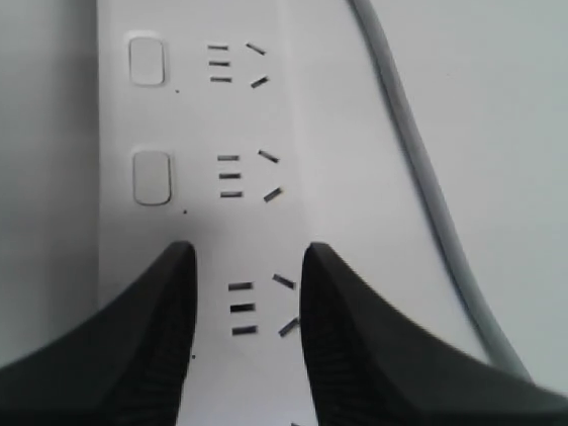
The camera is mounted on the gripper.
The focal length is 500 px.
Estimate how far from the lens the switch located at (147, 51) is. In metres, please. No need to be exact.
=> 0.17 metres
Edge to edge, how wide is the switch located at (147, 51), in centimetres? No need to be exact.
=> 1 centimetre
